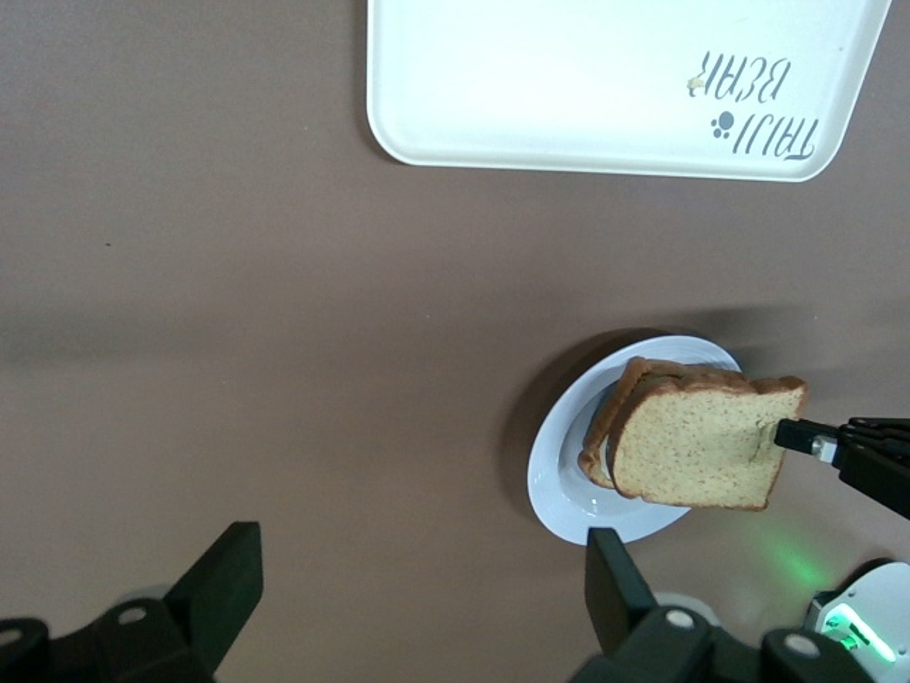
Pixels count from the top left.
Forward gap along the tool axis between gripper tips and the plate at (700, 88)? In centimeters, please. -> around 25 centimeters
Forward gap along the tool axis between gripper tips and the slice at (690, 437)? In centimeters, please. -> around 28 centimeters
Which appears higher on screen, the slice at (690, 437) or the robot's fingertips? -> the slice at (690, 437)
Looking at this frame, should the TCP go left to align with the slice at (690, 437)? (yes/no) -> no
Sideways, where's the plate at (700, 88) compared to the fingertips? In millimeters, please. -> 184 millimeters to the right
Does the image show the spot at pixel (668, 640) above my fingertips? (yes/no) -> no
